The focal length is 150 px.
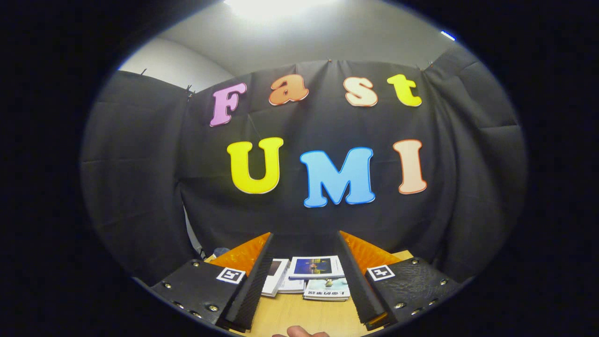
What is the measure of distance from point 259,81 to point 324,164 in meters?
0.780

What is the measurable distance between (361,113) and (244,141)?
66.3 cm

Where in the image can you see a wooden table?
[299, 313]

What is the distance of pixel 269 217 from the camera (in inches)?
30.85

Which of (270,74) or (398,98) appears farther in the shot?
(270,74)

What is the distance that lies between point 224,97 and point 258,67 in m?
1.748

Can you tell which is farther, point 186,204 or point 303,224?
point 186,204

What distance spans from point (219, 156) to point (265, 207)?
466 millimetres

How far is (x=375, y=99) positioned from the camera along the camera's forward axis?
678 millimetres

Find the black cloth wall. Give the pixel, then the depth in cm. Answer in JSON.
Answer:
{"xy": [299, 216], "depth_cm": 75.4}

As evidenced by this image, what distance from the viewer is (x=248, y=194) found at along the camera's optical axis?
31.79 inches

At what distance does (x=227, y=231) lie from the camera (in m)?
0.835

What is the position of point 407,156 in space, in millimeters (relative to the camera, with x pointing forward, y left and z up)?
(639, -518, 106)

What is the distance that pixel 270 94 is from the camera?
0.803 m

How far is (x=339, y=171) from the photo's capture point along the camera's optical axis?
0.719 m

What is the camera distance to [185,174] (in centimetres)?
90.7

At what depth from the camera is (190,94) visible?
0.953 meters

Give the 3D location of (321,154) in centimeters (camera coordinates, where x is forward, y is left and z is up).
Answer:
(73.3, -8.4, 11.3)

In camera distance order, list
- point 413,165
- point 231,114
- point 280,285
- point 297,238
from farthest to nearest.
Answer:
point 231,114 → point 297,238 → point 413,165 → point 280,285
